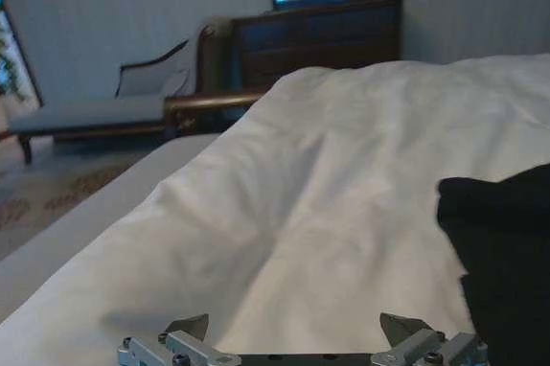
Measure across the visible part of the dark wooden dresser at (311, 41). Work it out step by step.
Actual span ≈ 111.3 cm
Edge pixels: (238, 54), (400, 26)
Span in pixels = √((400 - 238)² + (54 - 26)²) = 164 px
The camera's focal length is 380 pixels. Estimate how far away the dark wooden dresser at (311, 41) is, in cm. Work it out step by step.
Depth = focal length · actual span / span in pixels = 380 · 111.3 / 164 = 257.9 cm
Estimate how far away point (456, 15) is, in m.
2.81
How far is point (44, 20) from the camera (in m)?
3.25
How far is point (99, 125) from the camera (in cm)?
285.7
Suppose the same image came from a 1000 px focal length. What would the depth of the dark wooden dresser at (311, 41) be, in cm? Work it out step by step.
Depth = focal length · actual span / span in pixels = 1000 · 111.3 / 164 = 678.7 cm
